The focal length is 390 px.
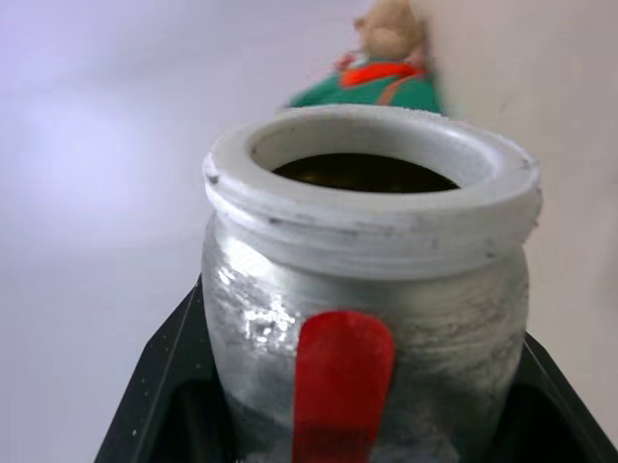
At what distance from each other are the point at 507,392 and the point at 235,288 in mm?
46

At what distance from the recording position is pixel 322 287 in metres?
0.054

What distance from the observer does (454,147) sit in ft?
0.209

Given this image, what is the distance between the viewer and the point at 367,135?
67 millimetres

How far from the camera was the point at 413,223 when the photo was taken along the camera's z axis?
54 millimetres

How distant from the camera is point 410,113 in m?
0.067

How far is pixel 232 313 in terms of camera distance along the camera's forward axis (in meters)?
0.056

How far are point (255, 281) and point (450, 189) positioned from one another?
0.037m

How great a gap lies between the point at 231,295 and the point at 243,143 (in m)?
0.023

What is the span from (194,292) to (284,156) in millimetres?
30

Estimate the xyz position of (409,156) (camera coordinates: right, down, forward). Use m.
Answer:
(0.018, -0.013, 0.068)

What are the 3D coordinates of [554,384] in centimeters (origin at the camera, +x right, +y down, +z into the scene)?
(3.9, 2.5, 6.2)

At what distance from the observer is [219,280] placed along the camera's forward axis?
5.8 centimetres

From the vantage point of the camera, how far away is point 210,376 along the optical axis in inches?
2.27

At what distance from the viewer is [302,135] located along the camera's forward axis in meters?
0.066

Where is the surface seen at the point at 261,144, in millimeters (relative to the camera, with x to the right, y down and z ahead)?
(-8, -14, 63)
